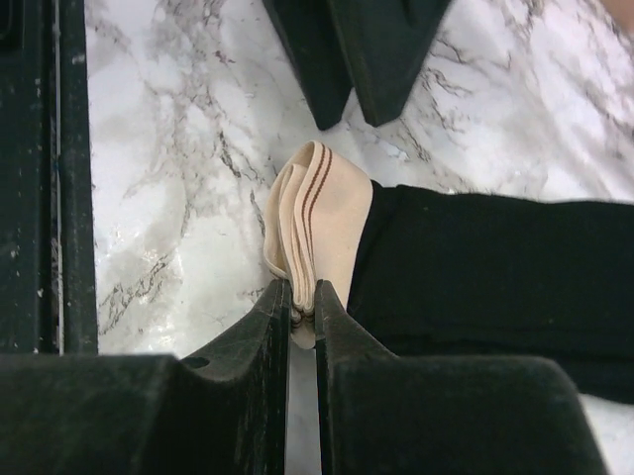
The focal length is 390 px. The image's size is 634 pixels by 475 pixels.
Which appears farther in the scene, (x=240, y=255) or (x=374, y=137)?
(x=374, y=137)

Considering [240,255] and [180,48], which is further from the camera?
[180,48]

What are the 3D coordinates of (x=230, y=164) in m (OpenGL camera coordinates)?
(-0.046, 0.039, -0.200)

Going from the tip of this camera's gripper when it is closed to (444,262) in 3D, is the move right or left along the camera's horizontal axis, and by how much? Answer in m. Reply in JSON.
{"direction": "right", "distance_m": 0.064}

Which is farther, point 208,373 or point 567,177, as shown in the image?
point 567,177

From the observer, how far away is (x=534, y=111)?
0.232 m

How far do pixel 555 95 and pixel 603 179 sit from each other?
2.44 inches

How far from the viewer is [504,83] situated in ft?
0.785

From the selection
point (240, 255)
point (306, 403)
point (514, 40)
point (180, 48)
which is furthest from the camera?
point (514, 40)

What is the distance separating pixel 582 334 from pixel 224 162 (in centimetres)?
18.8

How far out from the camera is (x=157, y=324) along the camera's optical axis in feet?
0.542

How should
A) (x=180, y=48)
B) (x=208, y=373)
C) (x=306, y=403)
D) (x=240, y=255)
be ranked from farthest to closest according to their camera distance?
(x=180, y=48), (x=240, y=255), (x=306, y=403), (x=208, y=373)

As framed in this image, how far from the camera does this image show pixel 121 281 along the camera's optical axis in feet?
0.562

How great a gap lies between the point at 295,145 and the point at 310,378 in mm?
118

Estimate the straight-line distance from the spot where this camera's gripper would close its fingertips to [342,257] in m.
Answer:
0.022

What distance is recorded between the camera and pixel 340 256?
0.158 metres

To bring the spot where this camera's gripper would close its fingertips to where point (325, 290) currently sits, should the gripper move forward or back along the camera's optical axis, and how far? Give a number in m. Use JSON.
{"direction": "back", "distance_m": 0.020}

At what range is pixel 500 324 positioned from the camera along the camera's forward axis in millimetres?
171

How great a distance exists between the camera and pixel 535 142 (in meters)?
0.222

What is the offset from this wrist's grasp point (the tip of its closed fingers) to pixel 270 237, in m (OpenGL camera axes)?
(-0.013, 0.020, -0.003)

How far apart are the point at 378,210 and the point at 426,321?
0.189 feet

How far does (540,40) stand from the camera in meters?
0.259

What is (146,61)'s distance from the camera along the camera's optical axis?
0.223 meters

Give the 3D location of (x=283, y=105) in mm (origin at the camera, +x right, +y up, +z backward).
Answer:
(-20, 76, -218)

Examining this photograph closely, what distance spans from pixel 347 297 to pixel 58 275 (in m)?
0.130

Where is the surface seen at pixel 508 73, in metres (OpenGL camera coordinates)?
(0.119, 0.105, -0.243)
